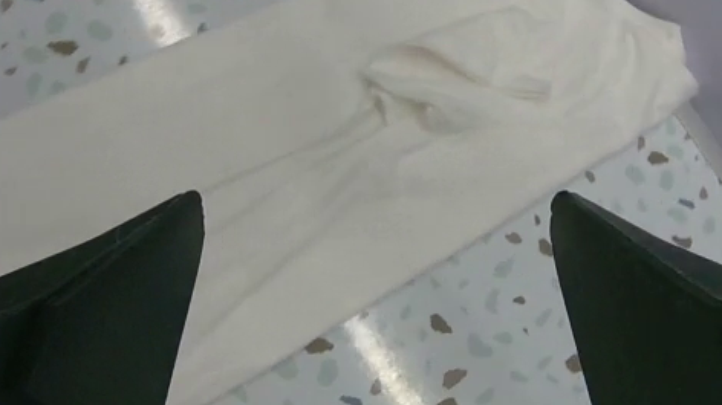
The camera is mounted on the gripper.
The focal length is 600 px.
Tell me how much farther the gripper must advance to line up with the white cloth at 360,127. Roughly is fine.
I'd say 0.23 metres.
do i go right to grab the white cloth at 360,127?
No.
